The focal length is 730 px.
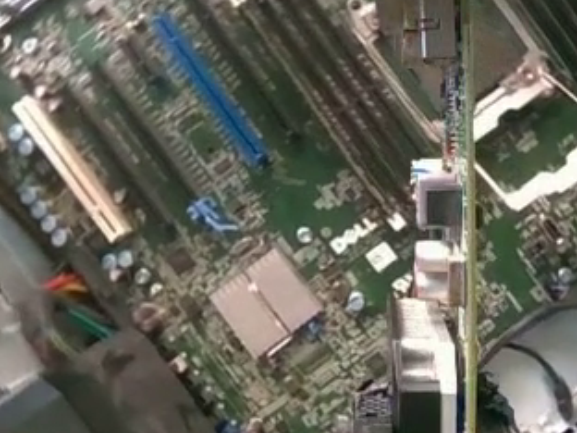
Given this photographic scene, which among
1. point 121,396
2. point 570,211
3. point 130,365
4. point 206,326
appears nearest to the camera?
point 121,396

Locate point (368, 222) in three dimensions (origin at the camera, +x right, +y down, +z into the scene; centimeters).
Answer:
(4.4, 0.3, 39.0)

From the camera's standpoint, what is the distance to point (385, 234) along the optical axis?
0.389 metres

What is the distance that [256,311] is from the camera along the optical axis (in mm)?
391

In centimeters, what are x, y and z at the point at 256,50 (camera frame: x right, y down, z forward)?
(-1.6, -8.8, 39.1)

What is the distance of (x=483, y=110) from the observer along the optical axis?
0.371 metres

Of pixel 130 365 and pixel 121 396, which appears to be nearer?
pixel 121 396

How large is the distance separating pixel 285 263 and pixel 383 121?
9.2 centimetres

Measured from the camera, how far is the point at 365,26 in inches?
15.06

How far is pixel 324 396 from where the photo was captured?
39.8 cm

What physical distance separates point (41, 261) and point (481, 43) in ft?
0.849

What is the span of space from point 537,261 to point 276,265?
14.0 centimetres

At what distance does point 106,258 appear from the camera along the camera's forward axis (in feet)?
1.316

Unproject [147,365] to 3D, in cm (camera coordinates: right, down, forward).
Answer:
(-6.6, 7.1, 36.4)

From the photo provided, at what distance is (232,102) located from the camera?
0.394 meters

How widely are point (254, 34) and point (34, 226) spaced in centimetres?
15.5

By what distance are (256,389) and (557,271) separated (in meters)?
0.175

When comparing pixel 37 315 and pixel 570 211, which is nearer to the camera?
pixel 37 315

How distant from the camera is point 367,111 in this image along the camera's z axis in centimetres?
38.3

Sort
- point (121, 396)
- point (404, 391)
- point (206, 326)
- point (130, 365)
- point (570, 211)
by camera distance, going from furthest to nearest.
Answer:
point (206, 326), point (570, 211), point (130, 365), point (121, 396), point (404, 391)

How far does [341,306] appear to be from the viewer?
0.394 metres

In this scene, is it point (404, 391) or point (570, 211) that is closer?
point (404, 391)

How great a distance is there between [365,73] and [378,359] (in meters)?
0.154
